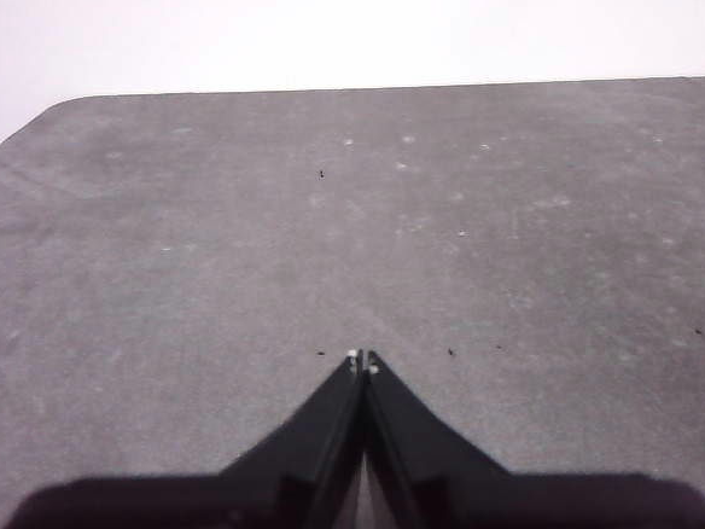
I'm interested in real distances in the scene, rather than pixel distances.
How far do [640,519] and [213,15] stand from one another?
0.73 meters

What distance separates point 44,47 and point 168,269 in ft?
1.54

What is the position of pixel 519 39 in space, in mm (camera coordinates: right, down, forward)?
(222, -300, 725)

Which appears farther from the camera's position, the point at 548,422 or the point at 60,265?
the point at 60,265

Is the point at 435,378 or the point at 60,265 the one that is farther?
the point at 60,265

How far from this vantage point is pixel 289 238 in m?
0.41

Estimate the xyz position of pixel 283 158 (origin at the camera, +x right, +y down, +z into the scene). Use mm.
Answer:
(-69, -105, 544)

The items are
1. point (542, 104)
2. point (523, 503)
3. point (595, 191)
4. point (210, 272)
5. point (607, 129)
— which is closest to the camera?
point (523, 503)

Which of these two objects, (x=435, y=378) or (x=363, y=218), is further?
(x=363, y=218)

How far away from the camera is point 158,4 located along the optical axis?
2.171ft

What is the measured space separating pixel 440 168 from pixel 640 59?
0.44 m

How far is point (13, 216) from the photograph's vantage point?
0.45 meters

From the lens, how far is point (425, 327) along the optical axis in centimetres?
32.6

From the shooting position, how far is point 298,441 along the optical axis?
88mm

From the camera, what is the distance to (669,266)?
374mm

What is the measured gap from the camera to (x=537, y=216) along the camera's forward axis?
1.434 ft

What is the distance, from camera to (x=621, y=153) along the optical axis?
1.769ft

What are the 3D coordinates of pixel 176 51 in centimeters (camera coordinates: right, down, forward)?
(-22.0, -26.7, 69.2)

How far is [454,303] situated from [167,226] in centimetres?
23.3

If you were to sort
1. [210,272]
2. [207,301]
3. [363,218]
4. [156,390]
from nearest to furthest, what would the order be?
1. [156,390]
2. [207,301]
3. [210,272]
4. [363,218]

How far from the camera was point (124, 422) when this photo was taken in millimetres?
269

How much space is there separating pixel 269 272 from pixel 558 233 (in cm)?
21.8

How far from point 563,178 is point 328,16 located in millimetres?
372
